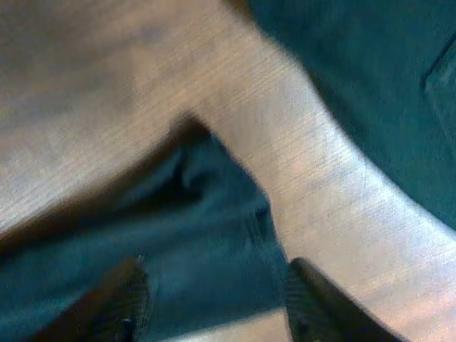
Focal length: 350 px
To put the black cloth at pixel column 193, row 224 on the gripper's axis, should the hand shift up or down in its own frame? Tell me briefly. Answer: It's down.
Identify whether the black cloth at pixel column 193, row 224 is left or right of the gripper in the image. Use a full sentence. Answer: The lateral correction needed for the black cloth at pixel column 193, row 224 is to the left.
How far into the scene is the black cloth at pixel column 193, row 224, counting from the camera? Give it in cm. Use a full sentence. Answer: The distance from the camera to the black cloth at pixel column 193, row 224 is 17.8cm.
